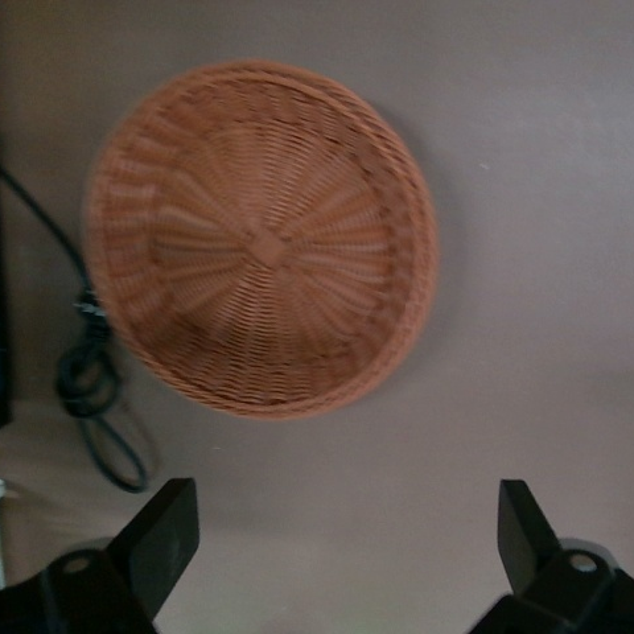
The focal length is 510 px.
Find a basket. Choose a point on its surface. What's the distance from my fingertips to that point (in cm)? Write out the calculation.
Where the fingertips would meet: pixel (352, 488), depth: about 16.3 cm
Basket: pixel (262, 231), depth: about 45.6 cm
Ahead = object depth - fingertip depth = 45.6 - 16.3 = 29.3 cm
Right of the fingertips: about -10.2 cm
Down from the fingertips: about -13.4 cm
Total distance = sqrt(ahead^2 + right^2 + down^2) = sqrt(29.3^2 + (-10.2)^2 + (-13.4)^2) = 33.8 cm
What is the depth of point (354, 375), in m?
0.45
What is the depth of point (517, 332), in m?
0.48
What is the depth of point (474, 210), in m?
0.45
